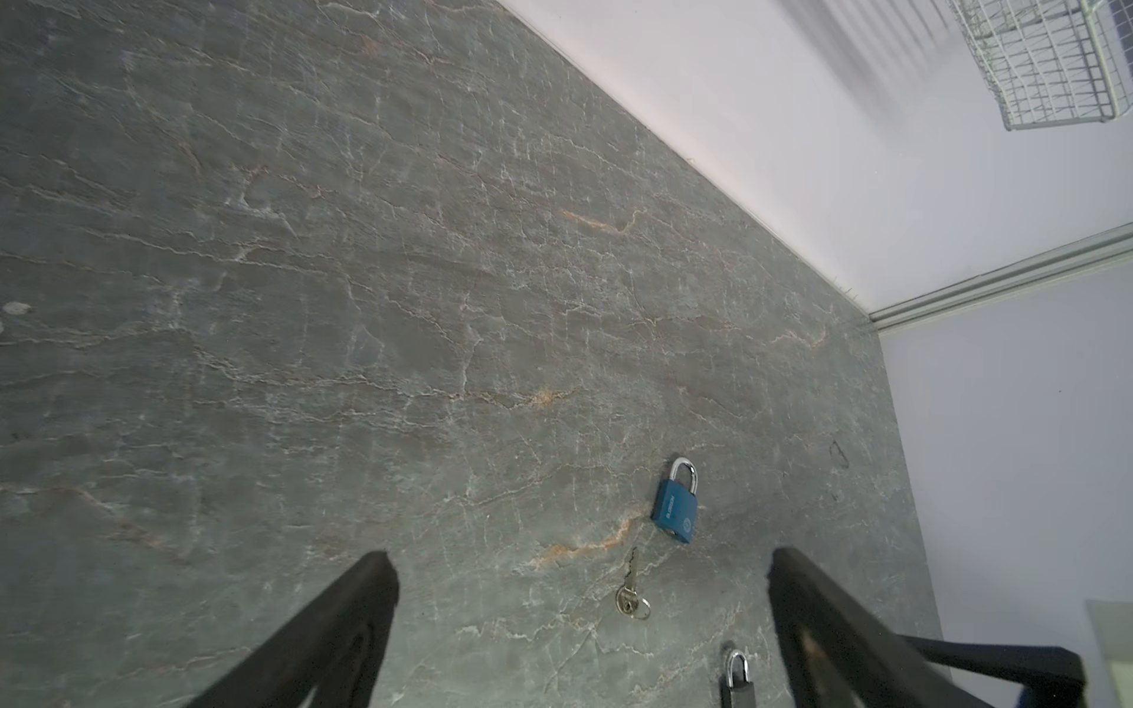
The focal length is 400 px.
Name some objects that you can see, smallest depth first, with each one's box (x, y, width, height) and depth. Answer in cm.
1. small metal key: [615, 547, 36, 73], 29.2 cm
2. blue padlock: [651, 457, 47, 86], 32.3 cm

